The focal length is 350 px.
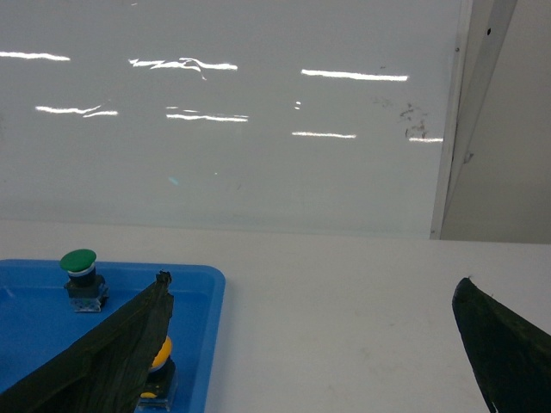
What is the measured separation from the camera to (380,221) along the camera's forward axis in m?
0.636

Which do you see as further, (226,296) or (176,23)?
(176,23)

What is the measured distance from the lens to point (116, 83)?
22.76 inches

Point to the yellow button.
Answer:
(161,353)

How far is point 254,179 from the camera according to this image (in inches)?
24.25

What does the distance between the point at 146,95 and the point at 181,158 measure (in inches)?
4.67

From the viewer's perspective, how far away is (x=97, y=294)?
0.413 meters

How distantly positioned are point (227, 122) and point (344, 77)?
212 millimetres

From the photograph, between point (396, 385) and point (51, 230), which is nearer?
point (396, 385)

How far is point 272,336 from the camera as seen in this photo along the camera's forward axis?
41.5 cm

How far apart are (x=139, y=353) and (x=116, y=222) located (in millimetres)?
616

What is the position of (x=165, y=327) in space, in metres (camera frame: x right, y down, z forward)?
(-0.032, 0.032, 0.095)

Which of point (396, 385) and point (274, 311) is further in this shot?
point (274, 311)

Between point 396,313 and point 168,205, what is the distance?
0.426 meters

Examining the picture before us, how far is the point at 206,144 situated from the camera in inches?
23.69

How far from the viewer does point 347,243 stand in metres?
0.596

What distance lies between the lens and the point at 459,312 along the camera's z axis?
96 mm

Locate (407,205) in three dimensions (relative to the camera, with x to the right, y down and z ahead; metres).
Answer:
(0.233, -0.017, 0.628)
